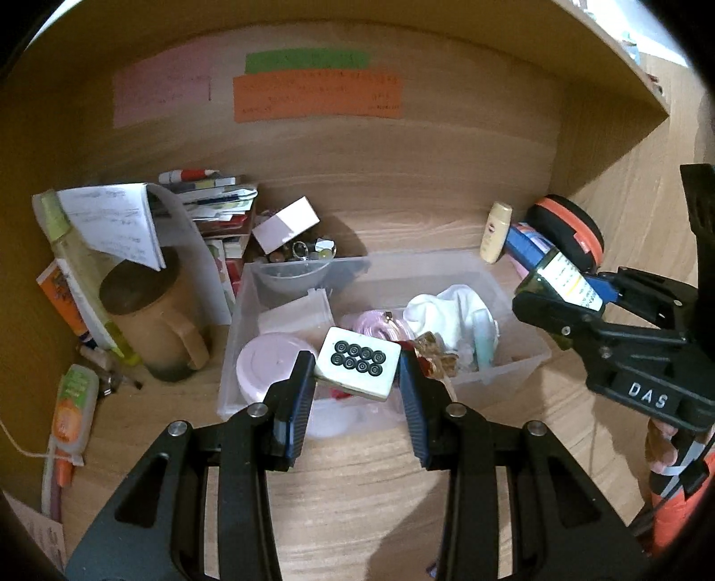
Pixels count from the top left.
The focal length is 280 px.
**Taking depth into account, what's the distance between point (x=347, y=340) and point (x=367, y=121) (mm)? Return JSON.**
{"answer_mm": 292}

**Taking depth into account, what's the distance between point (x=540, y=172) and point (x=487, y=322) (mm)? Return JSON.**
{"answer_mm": 339}

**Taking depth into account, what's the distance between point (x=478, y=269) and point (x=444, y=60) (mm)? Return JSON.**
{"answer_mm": 279}

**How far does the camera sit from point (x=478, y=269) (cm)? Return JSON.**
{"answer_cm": 28.4}

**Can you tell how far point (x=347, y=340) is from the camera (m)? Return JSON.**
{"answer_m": 0.118}

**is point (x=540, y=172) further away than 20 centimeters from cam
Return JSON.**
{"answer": true}

